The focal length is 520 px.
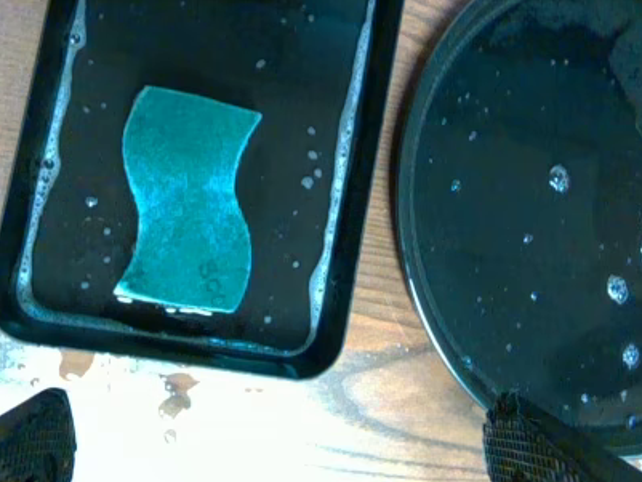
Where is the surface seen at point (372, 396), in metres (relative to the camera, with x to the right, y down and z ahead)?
(0.032, 0.101, 0.342)

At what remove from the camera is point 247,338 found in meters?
0.31

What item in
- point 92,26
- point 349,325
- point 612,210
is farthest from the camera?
point 612,210

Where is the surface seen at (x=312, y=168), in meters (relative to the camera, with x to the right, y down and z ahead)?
(-0.006, -0.045, 0.324)

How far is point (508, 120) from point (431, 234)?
98mm

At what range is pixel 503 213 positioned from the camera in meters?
0.36

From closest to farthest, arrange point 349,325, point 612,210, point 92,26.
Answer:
point 92,26 < point 349,325 < point 612,210

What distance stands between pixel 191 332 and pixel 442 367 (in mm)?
171

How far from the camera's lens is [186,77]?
0.30m

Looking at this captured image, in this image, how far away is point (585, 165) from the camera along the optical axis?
38.6cm

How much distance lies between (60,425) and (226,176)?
0.22m

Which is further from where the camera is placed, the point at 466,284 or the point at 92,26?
the point at 466,284

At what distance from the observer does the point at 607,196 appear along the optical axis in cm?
39.2

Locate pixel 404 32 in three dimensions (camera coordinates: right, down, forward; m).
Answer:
(0.054, -0.138, 0.347)

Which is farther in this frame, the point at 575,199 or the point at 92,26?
the point at 575,199

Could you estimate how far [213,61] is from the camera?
30.5 cm

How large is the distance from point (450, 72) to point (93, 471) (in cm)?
33.2

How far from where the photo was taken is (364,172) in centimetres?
32.6

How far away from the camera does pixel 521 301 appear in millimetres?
370

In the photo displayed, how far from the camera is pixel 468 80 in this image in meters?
0.35

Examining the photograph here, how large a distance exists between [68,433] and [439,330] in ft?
0.92

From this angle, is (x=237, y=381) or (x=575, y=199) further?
(x=575, y=199)

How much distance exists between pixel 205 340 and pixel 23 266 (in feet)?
0.36
